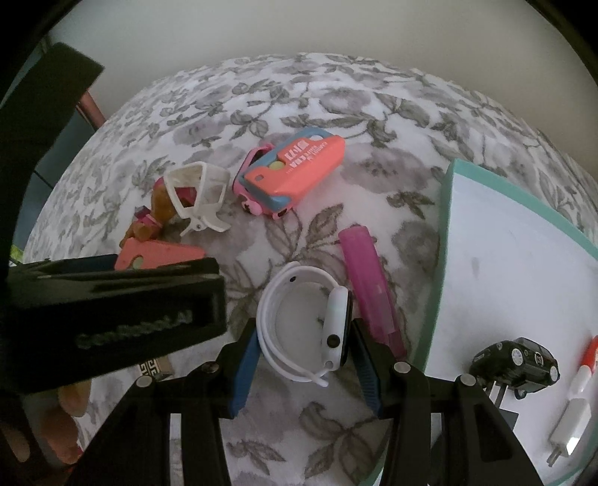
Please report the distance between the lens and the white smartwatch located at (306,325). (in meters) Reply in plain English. From where the picture was taken, the white smartwatch located at (306,325) is about 0.126 m away.
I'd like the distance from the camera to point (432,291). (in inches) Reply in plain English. The camera sees point (432,291) at a depth of 4.7 in.
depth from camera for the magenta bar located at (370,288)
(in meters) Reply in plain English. The distance from the camera to the magenta bar located at (370,288) is 0.133 m.
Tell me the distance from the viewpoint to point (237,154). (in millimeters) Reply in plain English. The z-distance from the camera to point (237,154) is 197 mm.
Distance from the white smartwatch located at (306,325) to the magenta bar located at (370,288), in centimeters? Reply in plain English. Measured in 3D, the distance from the magenta bar located at (370,288) to the white smartwatch located at (306,325) is 4.3 cm.
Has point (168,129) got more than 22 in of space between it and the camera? no
